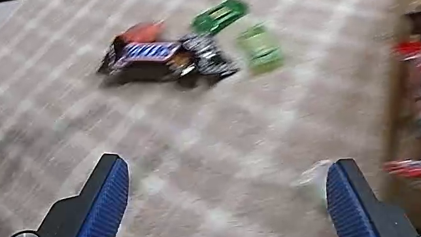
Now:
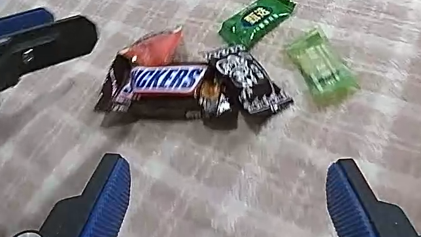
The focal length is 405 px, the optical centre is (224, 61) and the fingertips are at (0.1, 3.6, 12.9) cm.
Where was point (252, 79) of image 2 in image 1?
[209, 52]
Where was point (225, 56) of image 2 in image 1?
[192, 38]
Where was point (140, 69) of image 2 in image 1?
[132, 45]
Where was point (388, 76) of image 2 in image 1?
[311, 55]
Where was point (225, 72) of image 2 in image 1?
[191, 48]
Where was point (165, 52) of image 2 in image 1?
[151, 35]
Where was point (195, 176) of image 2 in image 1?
[164, 116]
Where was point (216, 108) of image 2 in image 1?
[182, 71]
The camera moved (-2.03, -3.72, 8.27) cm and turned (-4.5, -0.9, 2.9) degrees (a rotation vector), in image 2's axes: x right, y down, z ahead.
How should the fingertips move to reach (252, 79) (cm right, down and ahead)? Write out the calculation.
In image 1: (209, 52)
Lens distortion: small
Corrected for the turn = (209, 52) rotated by (4.5, 0.9, -2.9) degrees = (214, 21)
Parallax in y = 21 − 79 = -58 px
Pixels from centre = 21 − 61 = -40 px
Depth = (focal length × move down − pixels from centre × move ahead) ÷ parallax = (405 × (-3.72) − (-40) × 8.27) ÷ (-58) = (-1506.6 − (-330.8)) ÷ (-58) = -1175.8 ÷ (-58) = 20.3 cm
Right of the camera = (x − centre x) × depth ÷ focal length = (252 − 224) × 20.3 ÷ 405 = 1.4 cm
Down from the camera = (y − centre y) × depth ÷ focal length = (79 − 61) × 20.3 ÷ 405 = 0.9 cm
Offset = (right, down, depth) − fingertips = (1.4, 0.9, 20.3) − (0.1, 3.6, 12.9) = (1.3, -2.7, 7.4) cm
Would the fingertips close on that exact spot? no
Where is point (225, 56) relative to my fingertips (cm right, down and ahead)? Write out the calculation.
In image 1: (192, 38)
Lens distortion: small
Corrected for the turn = (192, 38) rotated by (4.5, 0.9, -2.9) degrees = (196, 7)
Parallax in y = 7 − 56 = -49 px
Pixels from centre = 7 − 61 = -54 px
Depth = (focal length × move down − pixels from centre × move ahead) ÷ parallax = (405 × (-3.72) − (-54) × 8.27) ÷ (-49) = (-1506.6 − (-446.58)) ÷ (-49) = -1060.02 ÷ (-49) = 21.6 cm
Right of the camera = (x − centre x) × depth ÷ focal length = (225 − 224) × 21.6 ÷ 405 = 0.1 cm
Down from the camera = (y − centre y) × depth ÷ focal length = (56 − 61) × 21.6 ÷ 405 = -0.3 cm
Offset = (right, down, depth) − fingertips = (0.1, -0.3, 21.6) − (0.1, 3.6, 12.9) = (0.0, -3.9, 8.7) cm
Would the fingertips close on that exact spot? no
